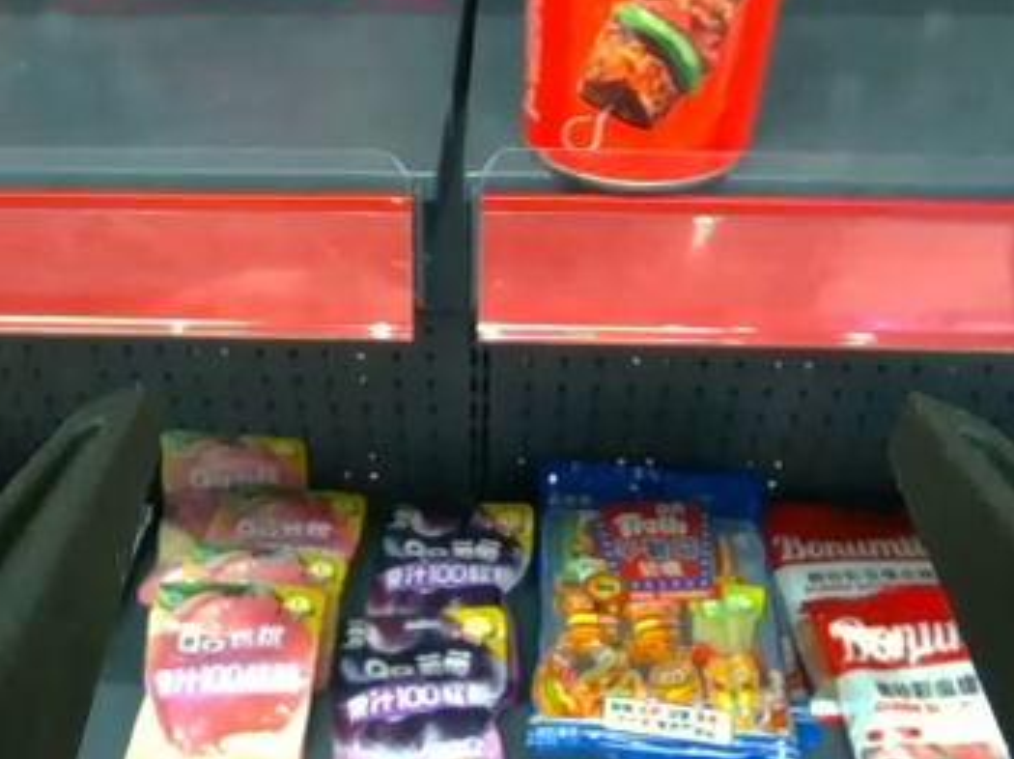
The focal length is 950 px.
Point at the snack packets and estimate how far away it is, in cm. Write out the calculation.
Pixel: (404, 696)
Edges: (338, 665), (520, 681)
Apparent size = sqrt((520 - 338)^2 + (681 - 665)^2) = 183 px
True size: about 11.8 cm
Distance = focal length * true size / apparent size = 950 * 11.8 / 183 = 61.3 cm
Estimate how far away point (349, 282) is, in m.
0.258
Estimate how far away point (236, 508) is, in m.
0.710
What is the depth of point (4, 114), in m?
0.294
